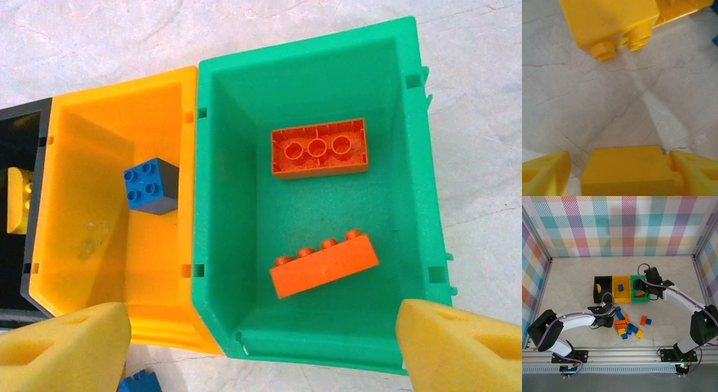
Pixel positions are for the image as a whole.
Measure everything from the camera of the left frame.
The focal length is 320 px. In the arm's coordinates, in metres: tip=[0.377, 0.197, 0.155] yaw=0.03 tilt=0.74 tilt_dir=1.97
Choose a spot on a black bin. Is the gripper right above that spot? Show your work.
Black bin: at (20, 131)
Spot straight below the gripper: (325, 288)
Offset right in the picture ≈ -0.243 m
Offset up in the picture ≈ 0.130 m
Picture right, in the arm's axes = (cos(yaw), sin(yaw)) = (cos(0.03), sin(0.03)) = (1.000, 0.030)
Picture up, in the arm's axes = (-sin(yaw), cos(yaw)) = (-0.030, 1.000)
Move = offset right × picture right + offset up × picture up = -0.243 × (1.000, 0.030) + 0.130 × (-0.030, 1.000) = (-0.247, 0.123) m
New position = tip + move = (0.377, 0.197) + (-0.247, 0.123) = (0.130, 0.320) m
Distance to move = √((-0.247)² + 0.123²) = 0.276 m
Lined up (within 0.02 m)? 0.276 ≥ 0.02, so no
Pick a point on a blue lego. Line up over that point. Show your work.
Blue lego: at (151, 184)
Spot straight below the gripper: (325, 288)
Offset right in the picture ≈ -0.116 m
Offset up in the picture ≈ 0.076 m
Picture right, in the arm's axes = (cos(yaw), sin(yaw)) = (cos(0.03), sin(0.03)) = (1.000, 0.030)
Picture up, in the arm's axes = (-sin(yaw), cos(yaw)) = (-0.030, 1.000)
Move = offset right × picture right + offset up × picture up = -0.116 × (1.000, 0.030) + 0.076 × (-0.030, 1.000) = (-0.118, 0.073) m
New position = tip + move = (0.377, 0.197) + (-0.118, 0.073) = (0.259, 0.270) m
Distance to move = √((-0.118)² + 0.073²) = 0.139 m
Already lined up (within 0.02 m)? 0.139 ≥ 0.02, so no
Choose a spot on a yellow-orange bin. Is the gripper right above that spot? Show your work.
Yellow-orange bin: at (90, 270)
Spot straight below the gripper: (325, 288)
Offset right in the picture ≈ -0.171 m
Offset up in the picture ≈ 0.014 m
Picture right, in the arm's axes = (cos(yaw), sin(yaw)) = (cos(0.03), sin(0.03)) = (1.000, 0.030)
Picture up, in the arm's axes = (-sin(yaw), cos(yaw)) = (-0.030, 1.000)
Move = offset right × picture right + offset up × picture up = -0.171 × (1.000, 0.030) + 0.014 × (-0.030, 1.000) = (-0.171, 0.009) m
New position = tip + move = (0.377, 0.197) + (-0.171, 0.009) = (0.206, 0.206) m
Distance to move = √((-0.171)² + 0.009²) = 0.171 m
Lined up (within 0.02 m)? 0.171 ≥ 0.02, so no
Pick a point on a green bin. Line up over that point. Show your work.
Green bin: at (229, 205)
Spot straight below the gripper: (325, 288)
Offset right in the picture ≈ -0.047 m
Offset up in the picture ≈ 0.052 m
Picture right, in the arm's axes = (cos(yaw), sin(yaw)) = (cos(0.03), sin(0.03)) = (1.000, 0.030)
Picture up, in the arm's axes = (-sin(yaw), cos(yaw)) = (-0.030, 1.000)
Move = offset right × picture right + offset up × picture up = -0.047 × (1.000, 0.030) + 0.052 × (-0.030, 1.000) = (-0.049, 0.051) m
New position = tip + move = (0.377, 0.197) + (-0.049, 0.051) = (0.328, 0.248) m
Distance to move = √((-0.049)² + 0.051²) = 0.071 m
Already lined up (within 0.02 m)? 0.071 ≥ 0.02, so no
